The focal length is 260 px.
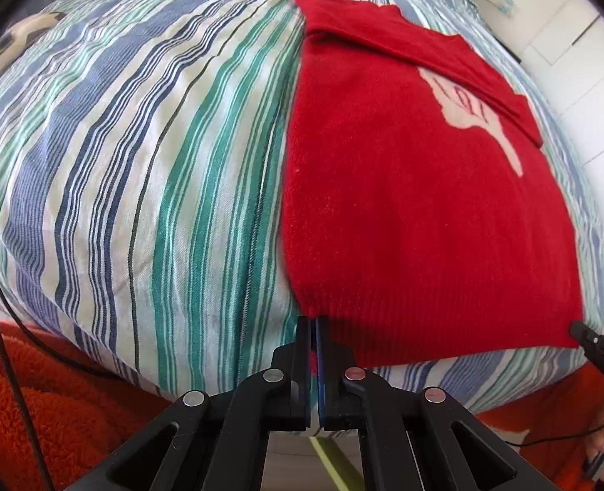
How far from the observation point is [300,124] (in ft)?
0.440

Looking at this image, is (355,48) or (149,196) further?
(355,48)

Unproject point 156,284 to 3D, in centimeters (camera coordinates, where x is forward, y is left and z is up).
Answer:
(11.0, 7.2, -1.8)

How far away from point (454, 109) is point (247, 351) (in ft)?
0.821

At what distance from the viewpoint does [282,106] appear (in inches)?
5.57

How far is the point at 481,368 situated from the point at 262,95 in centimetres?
24.2

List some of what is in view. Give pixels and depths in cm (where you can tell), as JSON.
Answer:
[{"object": "orange fleece blanket", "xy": [63, 397]}, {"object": "small red knit sweater", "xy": [417, 213], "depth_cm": 13.1}, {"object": "striped bed cover", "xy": [147, 189], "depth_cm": 11.2}]

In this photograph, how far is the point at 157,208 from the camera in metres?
0.111

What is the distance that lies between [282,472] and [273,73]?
95.0cm

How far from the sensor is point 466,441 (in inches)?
1.72

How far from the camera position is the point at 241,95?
13.8 cm

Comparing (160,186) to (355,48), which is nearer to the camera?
(160,186)

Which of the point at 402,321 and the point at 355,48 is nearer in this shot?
the point at 402,321

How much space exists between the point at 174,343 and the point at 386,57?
286 mm

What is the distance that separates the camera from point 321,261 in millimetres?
119

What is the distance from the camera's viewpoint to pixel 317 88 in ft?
0.483

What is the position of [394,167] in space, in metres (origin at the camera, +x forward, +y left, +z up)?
(0.137, -0.053, 0.046)

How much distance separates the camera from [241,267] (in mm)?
117
